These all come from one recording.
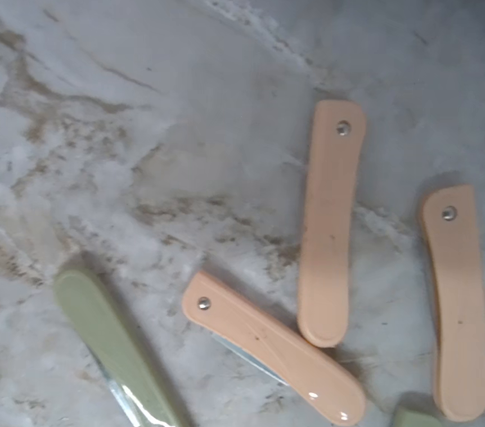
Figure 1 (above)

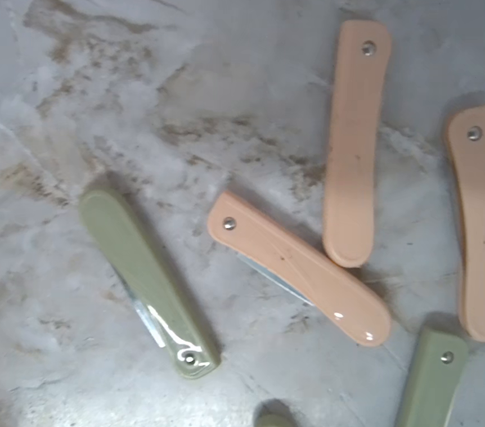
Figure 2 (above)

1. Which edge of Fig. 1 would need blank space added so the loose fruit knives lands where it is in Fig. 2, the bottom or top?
Bottom.
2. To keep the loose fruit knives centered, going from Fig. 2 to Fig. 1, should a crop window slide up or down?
Down.
